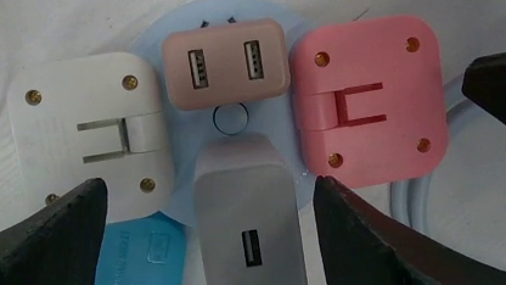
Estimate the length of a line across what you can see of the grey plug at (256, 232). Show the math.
True size ≈ 3.0 cm
Endpoints: (200, 240), (298, 227)
Apparent size = sqrt((298 - 200)^2 + (240 - 227)^2) = 99 px
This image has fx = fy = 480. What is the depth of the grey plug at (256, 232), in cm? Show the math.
Distance from the camera = focal length * true size / apparent size = 480 * 3.0 / 99 = 14.5 cm
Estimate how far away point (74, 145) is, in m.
0.178
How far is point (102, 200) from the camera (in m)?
0.140
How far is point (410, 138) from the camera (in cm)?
18.6
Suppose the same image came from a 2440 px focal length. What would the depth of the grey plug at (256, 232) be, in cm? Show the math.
Distance from the camera = focal length * true size / apparent size = 2440 * 3.0 / 99 = 73.9 cm
